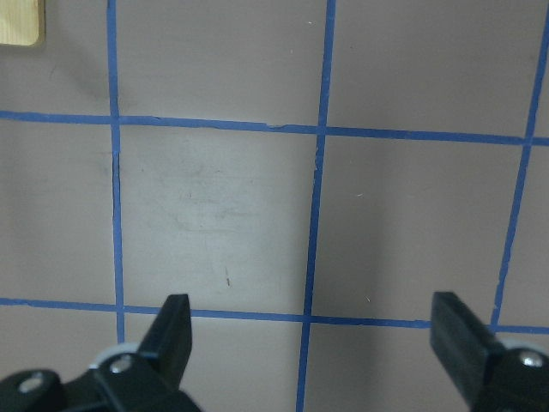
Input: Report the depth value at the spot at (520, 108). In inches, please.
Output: 17.9in
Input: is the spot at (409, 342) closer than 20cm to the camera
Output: No
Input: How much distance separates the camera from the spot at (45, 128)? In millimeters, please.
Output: 463mm
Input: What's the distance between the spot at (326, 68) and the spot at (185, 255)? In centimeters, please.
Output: 27.6cm
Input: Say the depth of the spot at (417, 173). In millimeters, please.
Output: 470mm
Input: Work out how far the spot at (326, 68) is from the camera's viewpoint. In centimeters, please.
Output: 44.6cm
